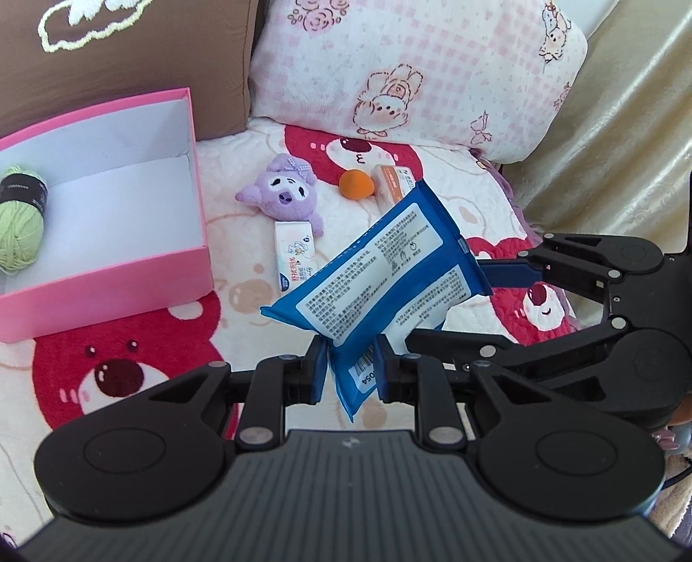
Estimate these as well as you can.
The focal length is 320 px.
depth difference (the small white carton at (296, 251) farther than the pink box at (130, 281)): 13 centimetres.
lens-to-orange-and-white packet at (392, 182) distance: 43 centimetres.
more distant of the point at (248, 277) / the blue wipes pack at (381, 277): The point at (248, 277).
Distance (the pink box at (130, 281), the purple plush at (286, 195)): 20 centimetres.
the point at (191, 45) compared to the orange sponge at (357, 184), nearer: The point at (191, 45).
